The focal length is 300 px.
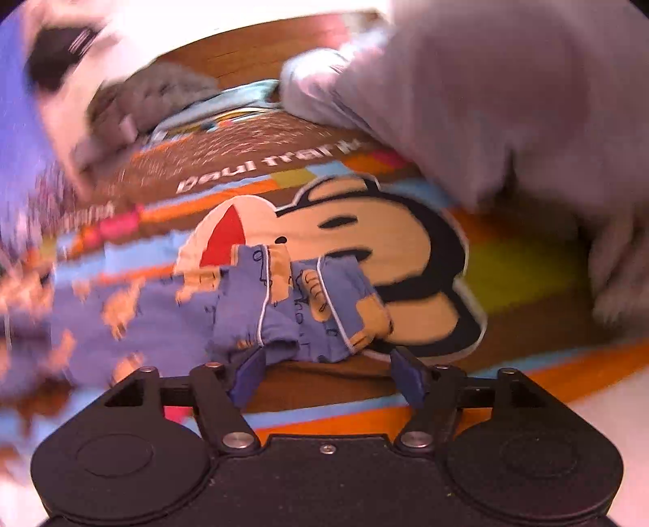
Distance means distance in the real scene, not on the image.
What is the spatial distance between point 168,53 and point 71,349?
1997 mm

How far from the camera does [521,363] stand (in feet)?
0.53

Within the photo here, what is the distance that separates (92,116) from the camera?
122.5 centimetres

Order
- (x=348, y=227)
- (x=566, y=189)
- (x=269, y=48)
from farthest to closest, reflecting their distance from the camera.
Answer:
(x=269, y=48)
(x=348, y=227)
(x=566, y=189)

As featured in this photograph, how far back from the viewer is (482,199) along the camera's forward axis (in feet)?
0.79

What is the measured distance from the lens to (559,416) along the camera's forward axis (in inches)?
2.06

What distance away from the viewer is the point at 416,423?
0.06 m

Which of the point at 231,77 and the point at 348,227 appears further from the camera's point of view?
the point at 231,77

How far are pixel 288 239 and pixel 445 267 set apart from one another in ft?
0.57

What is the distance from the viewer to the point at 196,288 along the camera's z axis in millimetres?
273

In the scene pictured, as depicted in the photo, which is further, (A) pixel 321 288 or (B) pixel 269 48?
(B) pixel 269 48

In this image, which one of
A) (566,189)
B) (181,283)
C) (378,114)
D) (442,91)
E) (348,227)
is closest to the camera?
(566,189)

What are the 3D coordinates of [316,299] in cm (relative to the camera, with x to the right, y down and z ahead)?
(-0.8, 1.4, 20.9)

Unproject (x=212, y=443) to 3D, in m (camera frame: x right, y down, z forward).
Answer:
(-0.025, 0.035, 0.054)

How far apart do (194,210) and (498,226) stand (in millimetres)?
439

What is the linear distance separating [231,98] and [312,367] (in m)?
1.60

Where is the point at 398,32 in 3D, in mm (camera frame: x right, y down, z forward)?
(85, -296, 266)

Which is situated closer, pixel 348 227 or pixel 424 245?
pixel 424 245

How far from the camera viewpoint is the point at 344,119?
676 millimetres

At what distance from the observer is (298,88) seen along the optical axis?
91.1cm

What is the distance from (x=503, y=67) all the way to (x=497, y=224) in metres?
0.19

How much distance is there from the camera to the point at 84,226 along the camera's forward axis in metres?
0.52
